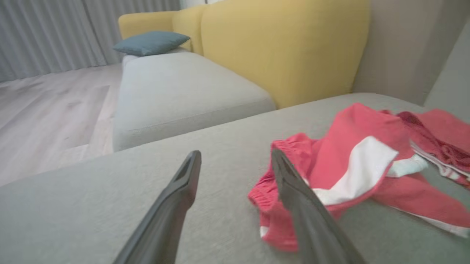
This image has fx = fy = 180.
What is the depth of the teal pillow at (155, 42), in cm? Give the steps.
Physical size ≈ 64.0 cm
Edge pixels: (113, 48), (189, 38)
Size in the image = √((189 - 113)² + (48 - 38)²) = 77 px
Depth = focal length × physical size / size in the image = 180 × 64.0 / 77 = 149.6 cm
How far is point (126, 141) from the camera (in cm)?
50.0
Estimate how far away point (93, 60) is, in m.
2.825
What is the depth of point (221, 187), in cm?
25.4
